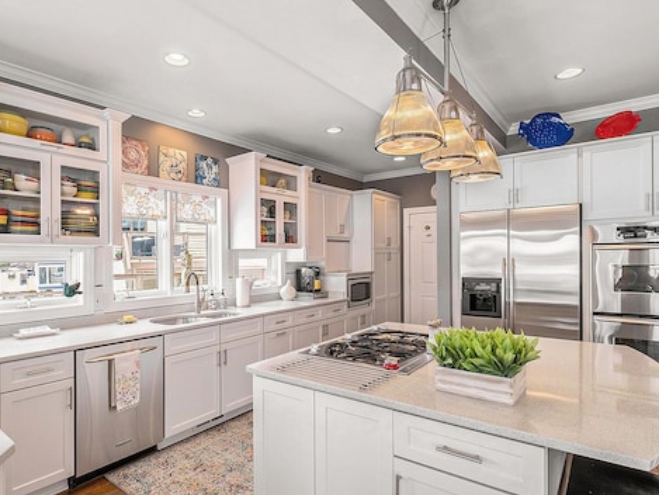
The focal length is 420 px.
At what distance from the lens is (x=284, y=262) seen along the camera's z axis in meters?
4.84

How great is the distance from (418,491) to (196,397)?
7.01ft

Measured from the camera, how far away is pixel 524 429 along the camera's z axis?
4.17 feet

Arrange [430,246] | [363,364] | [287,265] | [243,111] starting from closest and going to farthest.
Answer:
1. [363,364]
2. [243,111]
3. [287,265]
4. [430,246]

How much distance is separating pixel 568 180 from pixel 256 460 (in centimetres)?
335

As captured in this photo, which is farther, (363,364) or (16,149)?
(16,149)

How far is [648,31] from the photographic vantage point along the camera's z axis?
265cm

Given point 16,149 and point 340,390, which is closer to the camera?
point 340,390

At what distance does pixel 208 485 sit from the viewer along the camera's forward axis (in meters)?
2.40

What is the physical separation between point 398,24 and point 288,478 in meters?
2.13

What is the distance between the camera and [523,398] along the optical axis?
154 cm

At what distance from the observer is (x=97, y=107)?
303 centimetres

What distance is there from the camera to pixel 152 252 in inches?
139

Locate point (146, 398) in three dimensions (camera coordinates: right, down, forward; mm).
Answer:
(-1252, 1033, 2688)

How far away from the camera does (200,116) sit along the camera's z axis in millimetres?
3557

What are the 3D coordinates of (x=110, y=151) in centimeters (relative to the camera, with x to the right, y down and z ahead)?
(-154, -67, 279)

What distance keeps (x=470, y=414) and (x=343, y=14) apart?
1661 millimetres

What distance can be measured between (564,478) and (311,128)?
3.37 metres

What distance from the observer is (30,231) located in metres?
2.40

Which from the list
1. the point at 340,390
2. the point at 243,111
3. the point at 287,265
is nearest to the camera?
the point at 340,390

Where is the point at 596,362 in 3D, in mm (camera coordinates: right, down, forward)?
(1232, 539, 2071)

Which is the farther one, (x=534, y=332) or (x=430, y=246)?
(x=430, y=246)

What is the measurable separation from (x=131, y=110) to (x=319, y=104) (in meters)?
1.53
